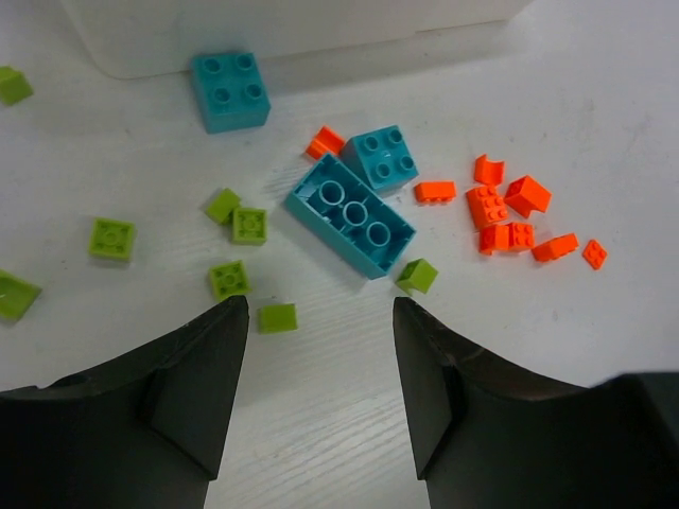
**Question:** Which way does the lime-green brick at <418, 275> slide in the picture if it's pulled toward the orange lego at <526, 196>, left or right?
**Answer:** Right.

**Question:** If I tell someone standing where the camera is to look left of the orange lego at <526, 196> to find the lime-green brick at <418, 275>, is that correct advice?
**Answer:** Yes.

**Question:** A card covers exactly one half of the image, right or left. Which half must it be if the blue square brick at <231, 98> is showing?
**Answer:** Right.

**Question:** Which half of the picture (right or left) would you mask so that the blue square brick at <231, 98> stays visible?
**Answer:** Right.

